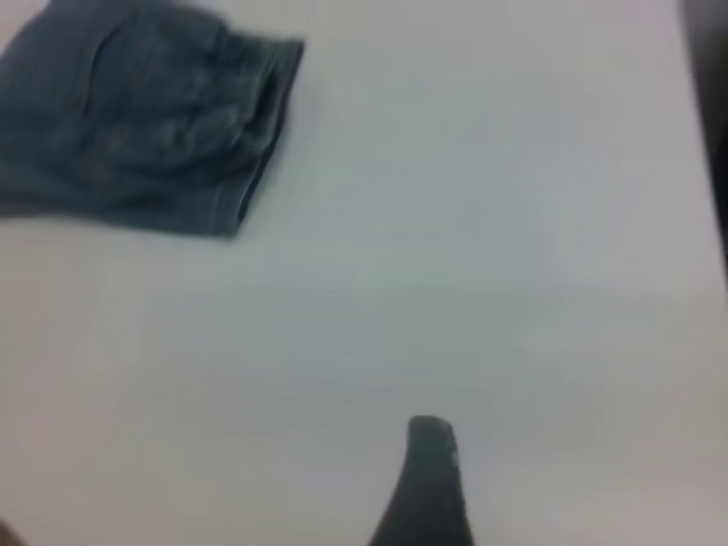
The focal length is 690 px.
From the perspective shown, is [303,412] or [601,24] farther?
[601,24]

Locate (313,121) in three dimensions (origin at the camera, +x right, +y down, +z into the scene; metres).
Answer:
(-0.035, -0.125, 0.547)

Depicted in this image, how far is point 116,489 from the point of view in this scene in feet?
1.341

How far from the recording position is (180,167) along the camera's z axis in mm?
505

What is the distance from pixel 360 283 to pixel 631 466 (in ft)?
0.651

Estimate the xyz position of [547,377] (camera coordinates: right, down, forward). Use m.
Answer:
(0.115, 0.059, 0.422)

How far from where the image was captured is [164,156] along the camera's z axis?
50.1 centimetres

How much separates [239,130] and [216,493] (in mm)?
253

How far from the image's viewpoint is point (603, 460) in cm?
39.4

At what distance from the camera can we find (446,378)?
0.428 meters

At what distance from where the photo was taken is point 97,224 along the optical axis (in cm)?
51.0

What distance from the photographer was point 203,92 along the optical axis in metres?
0.517

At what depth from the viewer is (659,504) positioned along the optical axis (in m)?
0.379

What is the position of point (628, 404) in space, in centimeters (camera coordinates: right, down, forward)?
(15.9, 7.3, 41.0)

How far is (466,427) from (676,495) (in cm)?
11.7

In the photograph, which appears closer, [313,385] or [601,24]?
[313,385]

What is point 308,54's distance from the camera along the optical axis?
0.587m

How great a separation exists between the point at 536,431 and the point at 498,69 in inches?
11.83

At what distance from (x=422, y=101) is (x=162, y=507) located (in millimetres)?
350

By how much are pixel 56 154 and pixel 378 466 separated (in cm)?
32.3
